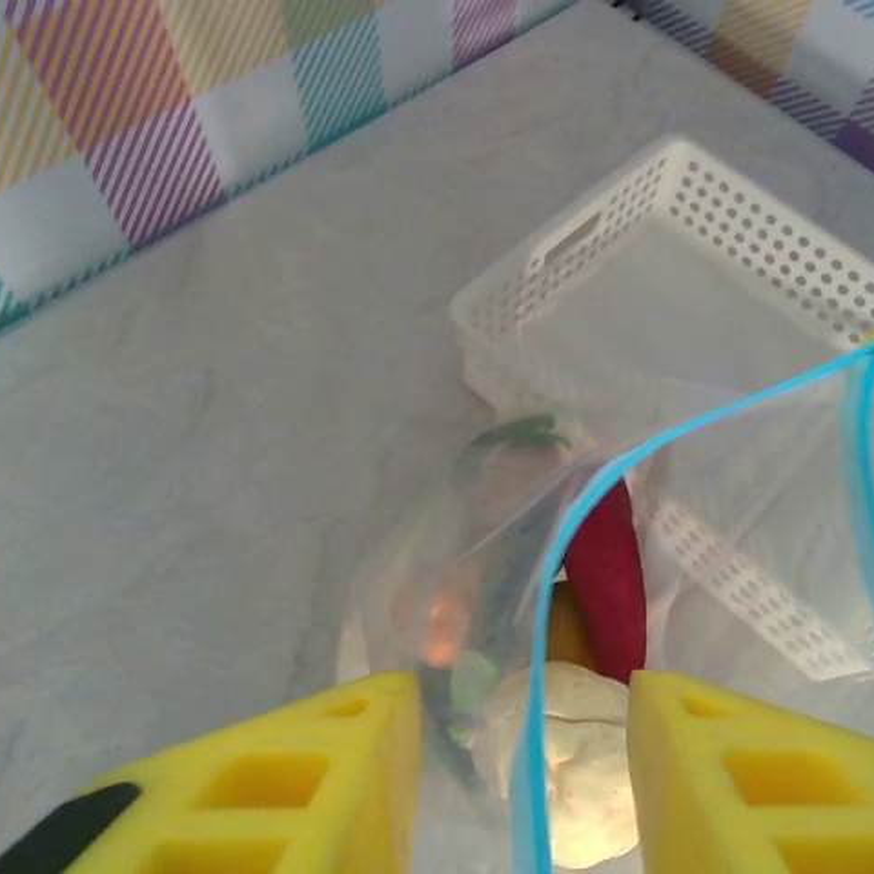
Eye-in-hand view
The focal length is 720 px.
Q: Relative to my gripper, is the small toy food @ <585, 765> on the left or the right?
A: right
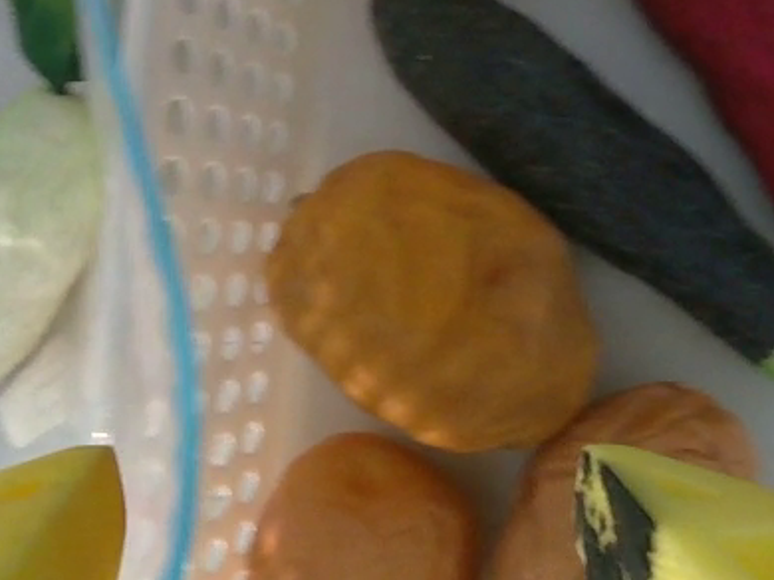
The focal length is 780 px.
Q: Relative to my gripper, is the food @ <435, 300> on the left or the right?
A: right
